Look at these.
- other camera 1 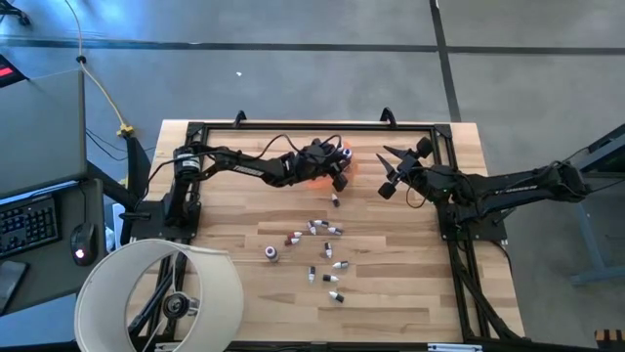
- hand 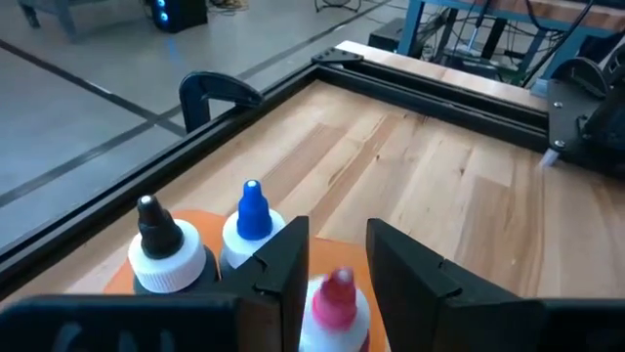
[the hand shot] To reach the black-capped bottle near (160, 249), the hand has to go left.
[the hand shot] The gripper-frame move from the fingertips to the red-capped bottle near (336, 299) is 0.00 m left, 0.02 m down and 0.01 m back.
